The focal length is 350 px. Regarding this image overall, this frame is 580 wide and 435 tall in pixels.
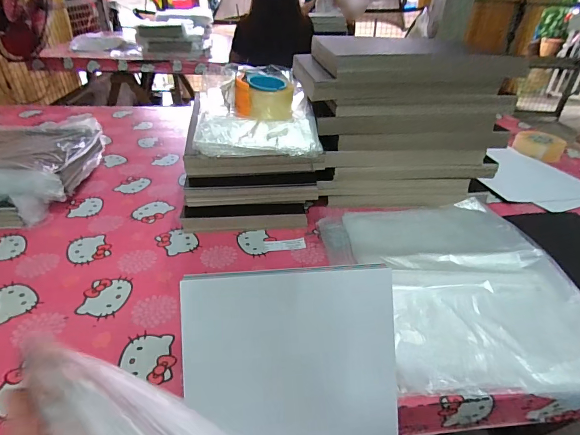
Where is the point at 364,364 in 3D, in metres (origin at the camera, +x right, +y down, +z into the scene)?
(0.090, 0.176, 0.415)

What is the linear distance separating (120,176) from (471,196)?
2.830 ft

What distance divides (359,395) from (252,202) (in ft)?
1.402

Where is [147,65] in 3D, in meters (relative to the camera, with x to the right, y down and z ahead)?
(-0.868, -0.932, 2.122)

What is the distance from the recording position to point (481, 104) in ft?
2.287

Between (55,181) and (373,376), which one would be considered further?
(55,181)

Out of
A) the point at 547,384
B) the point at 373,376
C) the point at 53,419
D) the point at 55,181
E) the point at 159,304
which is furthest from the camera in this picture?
the point at 55,181

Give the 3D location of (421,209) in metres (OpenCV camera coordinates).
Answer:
(0.299, -0.019, 0.789)

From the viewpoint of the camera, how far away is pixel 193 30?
2113 mm

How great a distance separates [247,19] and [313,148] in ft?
4.593

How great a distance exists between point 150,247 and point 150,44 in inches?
75.78

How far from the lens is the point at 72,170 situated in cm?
76.8

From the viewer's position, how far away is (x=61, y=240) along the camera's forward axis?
2.204 feet

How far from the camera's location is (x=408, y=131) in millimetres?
751

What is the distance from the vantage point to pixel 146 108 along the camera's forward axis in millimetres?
1323

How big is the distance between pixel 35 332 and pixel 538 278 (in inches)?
32.26

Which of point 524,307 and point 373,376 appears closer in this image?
point 373,376

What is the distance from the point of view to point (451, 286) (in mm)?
594

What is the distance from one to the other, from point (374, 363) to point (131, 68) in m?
2.223

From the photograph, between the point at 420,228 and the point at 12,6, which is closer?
the point at 420,228

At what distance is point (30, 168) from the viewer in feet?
2.284

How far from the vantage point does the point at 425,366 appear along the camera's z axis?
18.91 inches

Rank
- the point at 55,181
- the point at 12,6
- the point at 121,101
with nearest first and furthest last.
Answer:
1. the point at 55,181
2. the point at 12,6
3. the point at 121,101
